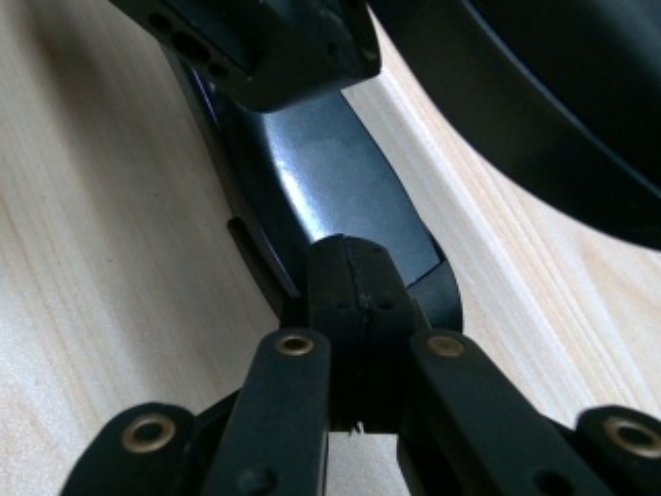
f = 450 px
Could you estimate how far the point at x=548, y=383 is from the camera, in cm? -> 14.4 centimetres.
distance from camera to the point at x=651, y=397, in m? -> 0.155 metres.
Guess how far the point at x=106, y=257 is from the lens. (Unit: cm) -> 11.3 centimetres.
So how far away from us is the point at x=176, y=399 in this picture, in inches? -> 4.3 inches.
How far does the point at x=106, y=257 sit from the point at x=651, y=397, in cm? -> 17.7 centimetres.
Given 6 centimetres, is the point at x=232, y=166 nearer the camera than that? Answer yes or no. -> No.
